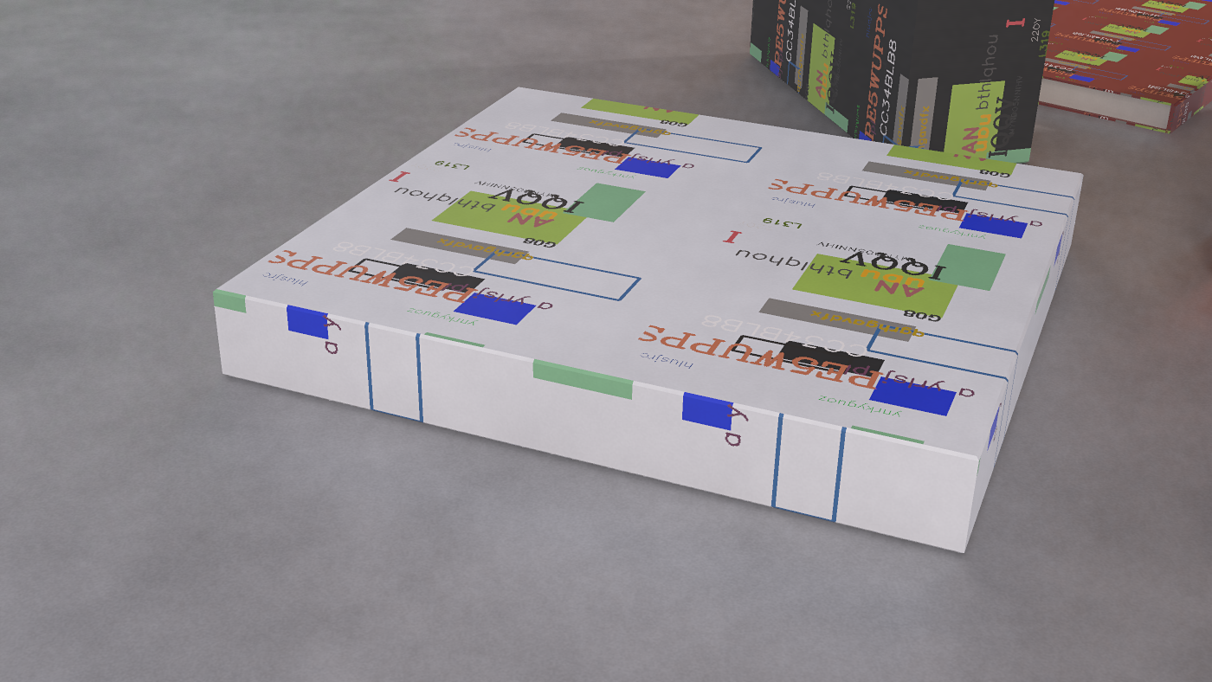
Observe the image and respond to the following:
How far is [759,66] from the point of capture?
2.330 feet

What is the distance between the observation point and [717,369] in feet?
1.278

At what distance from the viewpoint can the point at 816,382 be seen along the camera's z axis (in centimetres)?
38.4

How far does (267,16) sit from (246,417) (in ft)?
1.330

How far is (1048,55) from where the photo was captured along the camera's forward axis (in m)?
0.688

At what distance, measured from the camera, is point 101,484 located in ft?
1.274

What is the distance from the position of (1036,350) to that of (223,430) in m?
0.245

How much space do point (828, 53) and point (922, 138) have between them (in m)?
0.075

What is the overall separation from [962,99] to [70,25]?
1.466 ft

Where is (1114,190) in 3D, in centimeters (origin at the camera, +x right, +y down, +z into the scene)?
(19.8, -5.8, 57.9)

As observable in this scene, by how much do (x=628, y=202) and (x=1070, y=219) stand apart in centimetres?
14.9

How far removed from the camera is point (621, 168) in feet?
1.686

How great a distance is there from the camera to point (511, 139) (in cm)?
53.7

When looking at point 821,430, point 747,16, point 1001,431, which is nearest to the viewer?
point 821,430

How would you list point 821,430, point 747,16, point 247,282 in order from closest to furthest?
point 821,430
point 247,282
point 747,16

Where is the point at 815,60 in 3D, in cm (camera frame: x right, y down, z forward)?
(9.2, -12.3, 65.1)

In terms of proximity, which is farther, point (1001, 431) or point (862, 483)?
point (1001, 431)

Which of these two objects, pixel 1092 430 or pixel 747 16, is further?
pixel 747 16

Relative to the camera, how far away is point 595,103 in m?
0.573

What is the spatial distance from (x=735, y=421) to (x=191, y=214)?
0.258 meters

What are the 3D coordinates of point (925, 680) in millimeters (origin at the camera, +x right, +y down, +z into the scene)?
(70, 74, 326)

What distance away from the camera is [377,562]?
1.183ft

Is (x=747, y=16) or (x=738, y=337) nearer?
(x=738, y=337)
